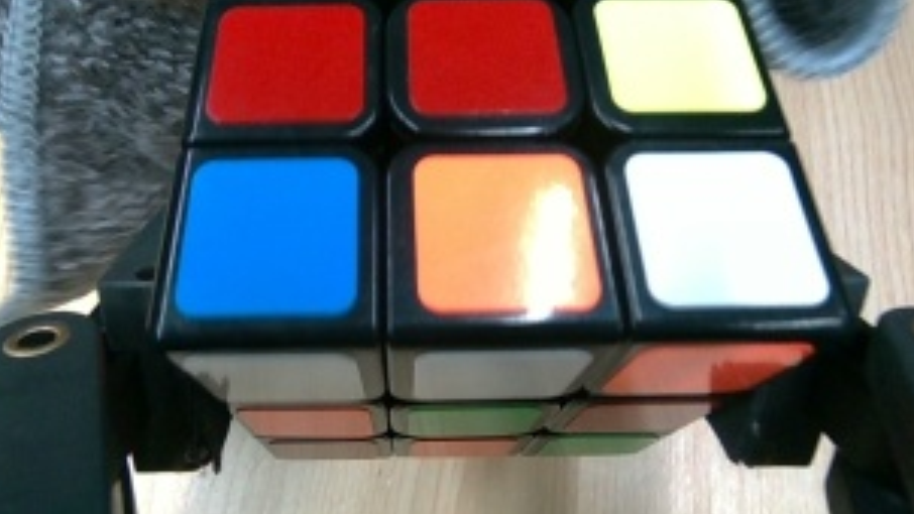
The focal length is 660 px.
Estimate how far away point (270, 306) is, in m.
0.06
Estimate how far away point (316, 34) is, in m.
0.08
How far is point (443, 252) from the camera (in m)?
0.07
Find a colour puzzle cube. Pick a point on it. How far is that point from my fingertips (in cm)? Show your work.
Where the fingertips would meet: at (468, 264), depth ≈ 11.2 cm
Colour puzzle cube: at (500, 258), depth ≈ 6.6 cm
Forward = object depth − fingertip depth = 6.6 − 11.2 = -4.6 cm
Right of the fingertips ≈ -0.1 cm
Down from the fingertips ≈ -0.3 cm
Total distance = √(forward² + right² + down²) = √((-4.6)² + (-0.1)² + (-0.3)²) = 4.6 cm
